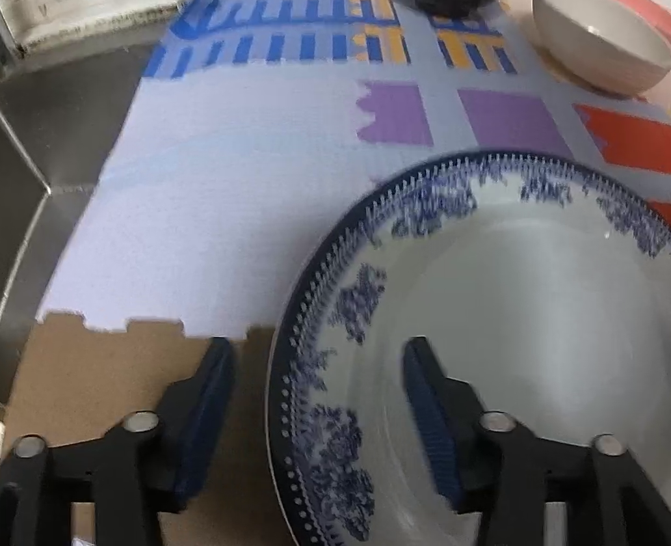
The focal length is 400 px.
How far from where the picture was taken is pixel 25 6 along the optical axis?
11.75 inches

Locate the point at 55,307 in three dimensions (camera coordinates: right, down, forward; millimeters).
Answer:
(-124, 18, 146)

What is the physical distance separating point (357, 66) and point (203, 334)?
0.184 metres

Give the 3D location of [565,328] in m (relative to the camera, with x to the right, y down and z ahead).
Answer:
(0.091, 0.023, 0.139)

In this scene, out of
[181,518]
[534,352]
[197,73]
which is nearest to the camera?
[181,518]

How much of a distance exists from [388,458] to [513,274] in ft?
0.275

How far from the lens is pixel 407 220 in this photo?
150mm

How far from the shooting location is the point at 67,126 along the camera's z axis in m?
0.355

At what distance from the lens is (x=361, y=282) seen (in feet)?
0.455

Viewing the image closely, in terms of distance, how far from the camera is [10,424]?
0.117m

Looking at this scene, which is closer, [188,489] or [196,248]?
[188,489]

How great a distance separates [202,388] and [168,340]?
2.32 inches

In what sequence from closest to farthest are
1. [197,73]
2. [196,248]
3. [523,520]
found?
[523,520] → [196,248] → [197,73]

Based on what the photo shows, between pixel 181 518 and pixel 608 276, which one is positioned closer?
pixel 181 518

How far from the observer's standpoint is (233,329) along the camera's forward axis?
0.142 m

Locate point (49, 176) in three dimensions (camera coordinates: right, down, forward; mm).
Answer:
(-378, -122, 418)

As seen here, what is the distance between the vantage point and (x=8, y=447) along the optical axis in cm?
11.2

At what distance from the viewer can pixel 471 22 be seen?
10.39 inches

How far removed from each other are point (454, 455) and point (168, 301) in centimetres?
12.0

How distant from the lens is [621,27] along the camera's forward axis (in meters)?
0.224

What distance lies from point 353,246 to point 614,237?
12.4cm

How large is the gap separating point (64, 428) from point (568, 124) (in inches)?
11.85

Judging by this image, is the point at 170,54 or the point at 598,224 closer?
the point at 598,224
